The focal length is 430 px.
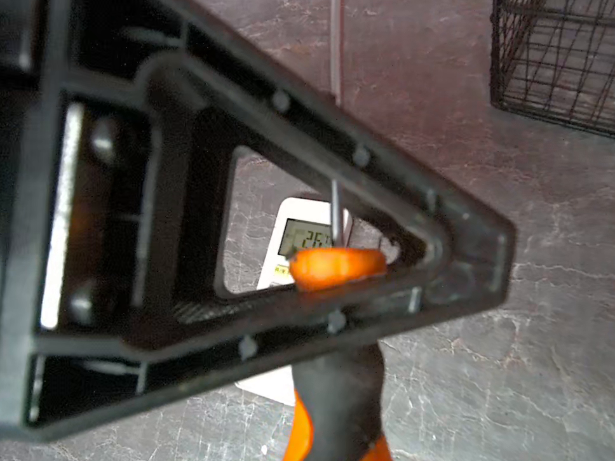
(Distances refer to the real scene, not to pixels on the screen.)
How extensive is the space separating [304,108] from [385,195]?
0.063 feet

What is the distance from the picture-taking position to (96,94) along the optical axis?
60 mm

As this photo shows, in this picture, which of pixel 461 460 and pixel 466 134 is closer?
pixel 461 460

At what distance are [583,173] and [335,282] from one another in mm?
258

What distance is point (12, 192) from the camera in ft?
0.195

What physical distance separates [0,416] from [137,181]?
3.5cm

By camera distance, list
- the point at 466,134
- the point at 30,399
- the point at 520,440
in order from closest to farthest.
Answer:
1. the point at 30,399
2. the point at 520,440
3. the point at 466,134

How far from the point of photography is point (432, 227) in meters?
0.073

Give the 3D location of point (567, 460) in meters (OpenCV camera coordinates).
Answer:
(0.142, 0.117, 0.219)

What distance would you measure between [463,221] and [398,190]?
1.3cm

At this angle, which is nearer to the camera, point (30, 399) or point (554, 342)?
point (30, 399)

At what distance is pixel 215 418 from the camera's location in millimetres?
301

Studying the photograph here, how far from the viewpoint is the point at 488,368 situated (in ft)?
0.814

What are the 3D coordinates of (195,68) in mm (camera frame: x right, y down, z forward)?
(-16, -21, 63)

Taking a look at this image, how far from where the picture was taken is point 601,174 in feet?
0.858

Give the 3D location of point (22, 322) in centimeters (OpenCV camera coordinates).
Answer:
(-3.8, 1.2, 5.8)

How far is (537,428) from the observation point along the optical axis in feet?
0.751

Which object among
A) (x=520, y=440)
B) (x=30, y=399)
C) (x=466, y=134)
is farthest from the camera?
(x=466, y=134)

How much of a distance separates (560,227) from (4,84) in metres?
0.282

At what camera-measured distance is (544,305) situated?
0.815 feet

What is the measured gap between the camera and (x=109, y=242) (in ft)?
0.223

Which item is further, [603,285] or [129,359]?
[603,285]

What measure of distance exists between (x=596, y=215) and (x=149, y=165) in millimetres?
275
